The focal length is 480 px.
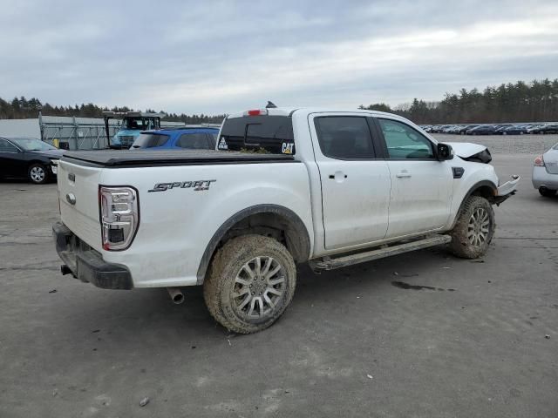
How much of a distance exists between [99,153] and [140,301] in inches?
62.4

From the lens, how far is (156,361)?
3.61m

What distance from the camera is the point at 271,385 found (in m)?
3.25

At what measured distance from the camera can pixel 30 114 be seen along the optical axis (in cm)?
6606

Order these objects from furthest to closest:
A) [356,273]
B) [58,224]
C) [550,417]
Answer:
[356,273]
[58,224]
[550,417]

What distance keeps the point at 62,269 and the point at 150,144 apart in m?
7.46

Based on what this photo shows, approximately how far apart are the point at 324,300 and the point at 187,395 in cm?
200

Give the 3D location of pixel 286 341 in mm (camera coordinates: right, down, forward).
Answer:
(60, 1084, 3902)

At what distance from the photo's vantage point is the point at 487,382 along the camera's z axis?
3219 millimetres

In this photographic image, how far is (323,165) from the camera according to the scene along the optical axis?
4.38 metres

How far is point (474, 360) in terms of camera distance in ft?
11.6

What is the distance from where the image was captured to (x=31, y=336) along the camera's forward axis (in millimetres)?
4031

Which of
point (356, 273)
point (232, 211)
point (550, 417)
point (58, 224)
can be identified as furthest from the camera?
point (356, 273)

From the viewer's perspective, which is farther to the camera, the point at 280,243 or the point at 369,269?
the point at 369,269

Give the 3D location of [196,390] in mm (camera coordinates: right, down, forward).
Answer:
(-551, 1216, 3201)

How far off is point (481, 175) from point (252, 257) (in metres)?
3.62

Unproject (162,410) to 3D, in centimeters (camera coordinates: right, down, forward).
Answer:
(-73, 126, 299)

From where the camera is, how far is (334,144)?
4.61 meters

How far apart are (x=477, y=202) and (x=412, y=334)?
273 centimetres

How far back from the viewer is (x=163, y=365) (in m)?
3.56

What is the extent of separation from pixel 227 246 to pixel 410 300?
79.6 inches

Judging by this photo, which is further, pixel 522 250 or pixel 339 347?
pixel 522 250
